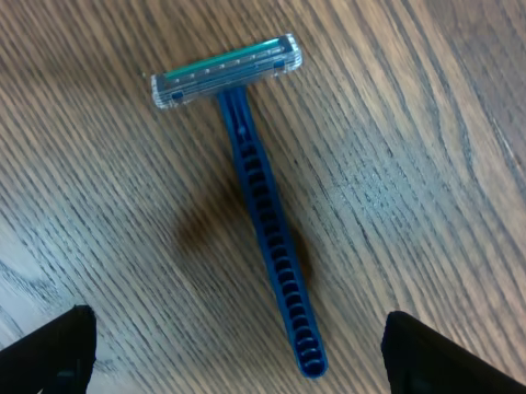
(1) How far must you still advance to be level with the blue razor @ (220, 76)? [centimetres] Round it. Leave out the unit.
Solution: 4
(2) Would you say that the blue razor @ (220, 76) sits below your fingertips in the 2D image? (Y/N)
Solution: N
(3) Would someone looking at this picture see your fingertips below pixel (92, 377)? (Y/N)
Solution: N
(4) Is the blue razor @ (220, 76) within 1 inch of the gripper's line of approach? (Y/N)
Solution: N
